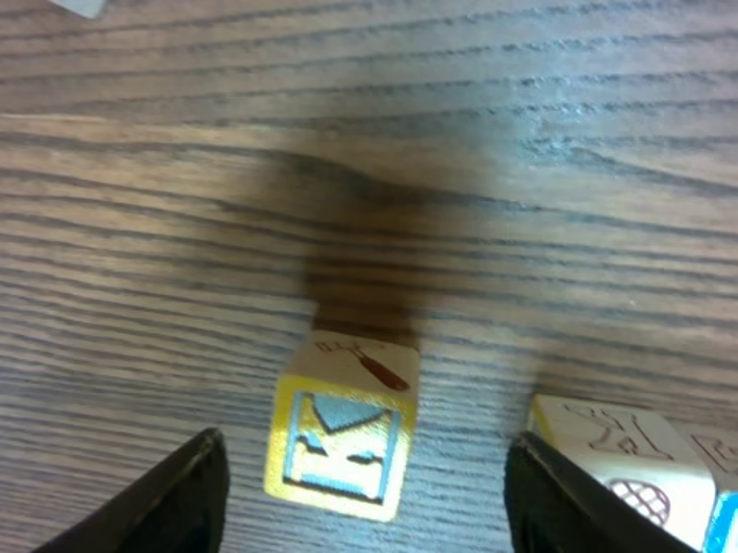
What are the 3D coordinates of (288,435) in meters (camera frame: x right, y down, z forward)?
(-0.017, 0.033, 0.104)

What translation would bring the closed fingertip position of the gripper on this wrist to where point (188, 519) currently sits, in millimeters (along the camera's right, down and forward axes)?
(-26, 3, -20)

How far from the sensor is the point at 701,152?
4.44 inches

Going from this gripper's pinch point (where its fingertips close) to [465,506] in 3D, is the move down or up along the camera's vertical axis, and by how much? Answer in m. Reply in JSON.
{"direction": "down", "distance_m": 0.029}

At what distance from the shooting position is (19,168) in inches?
5.26

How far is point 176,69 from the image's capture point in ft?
0.405

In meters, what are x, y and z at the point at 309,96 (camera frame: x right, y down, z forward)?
(-0.014, -0.044, 0.121)

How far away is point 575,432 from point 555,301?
0.103 feet

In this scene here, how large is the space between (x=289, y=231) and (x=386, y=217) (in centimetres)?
2.5

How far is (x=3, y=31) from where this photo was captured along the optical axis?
0.416 ft

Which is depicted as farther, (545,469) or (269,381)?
(269,381)

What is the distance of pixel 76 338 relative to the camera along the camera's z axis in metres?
0.142

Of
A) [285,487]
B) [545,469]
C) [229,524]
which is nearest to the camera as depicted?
[545,469]

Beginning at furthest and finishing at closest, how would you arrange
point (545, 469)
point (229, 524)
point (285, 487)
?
point (229, 524) > point (285, 487) > point (545, 469)

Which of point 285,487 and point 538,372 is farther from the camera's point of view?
point 538,372

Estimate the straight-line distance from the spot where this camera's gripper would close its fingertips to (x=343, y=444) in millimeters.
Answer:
9

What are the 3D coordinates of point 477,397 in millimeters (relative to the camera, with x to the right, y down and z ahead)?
(28, 32, 131)

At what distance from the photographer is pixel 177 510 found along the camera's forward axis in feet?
0.233

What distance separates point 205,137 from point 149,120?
1.5 cm

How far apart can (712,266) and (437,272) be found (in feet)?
0.211

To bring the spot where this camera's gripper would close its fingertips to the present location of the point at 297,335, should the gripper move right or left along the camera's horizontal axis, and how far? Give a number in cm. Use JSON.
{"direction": "left", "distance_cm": 1.8}

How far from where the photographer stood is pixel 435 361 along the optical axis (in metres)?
0.130

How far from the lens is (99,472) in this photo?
5.91 inches

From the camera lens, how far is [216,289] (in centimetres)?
13.4

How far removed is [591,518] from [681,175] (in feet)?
0.284

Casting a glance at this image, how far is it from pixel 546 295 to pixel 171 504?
94 mm
